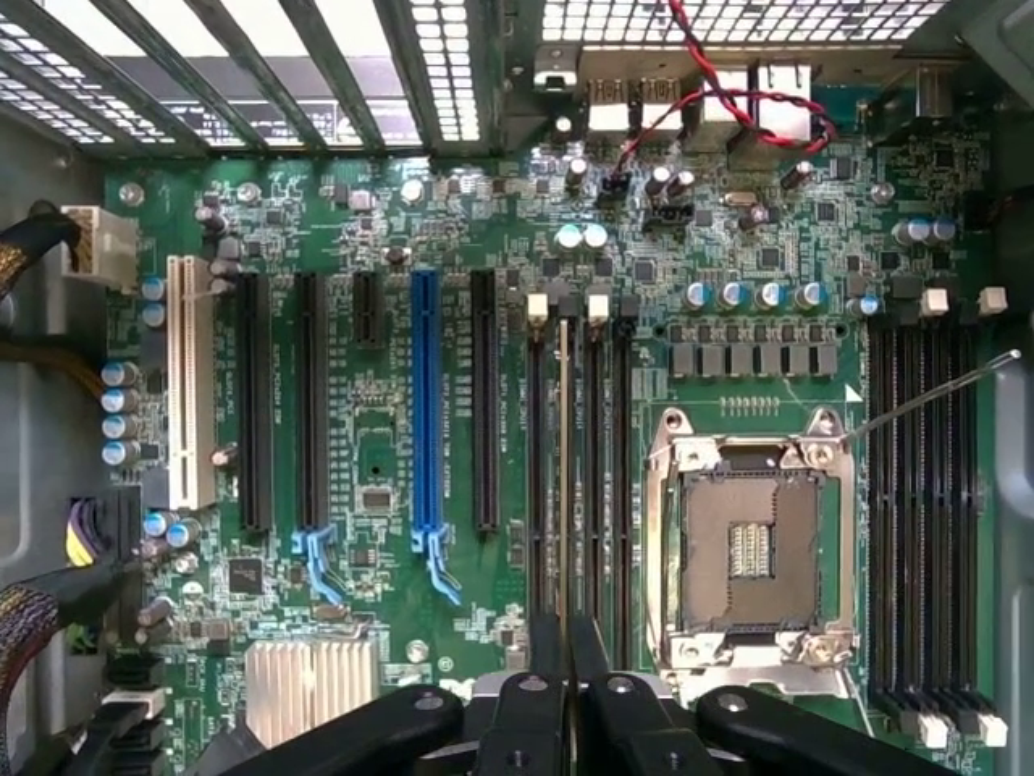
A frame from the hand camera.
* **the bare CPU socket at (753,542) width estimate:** 0.047 m
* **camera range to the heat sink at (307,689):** 0.223 m
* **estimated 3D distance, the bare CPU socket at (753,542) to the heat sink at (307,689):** 0.168 m
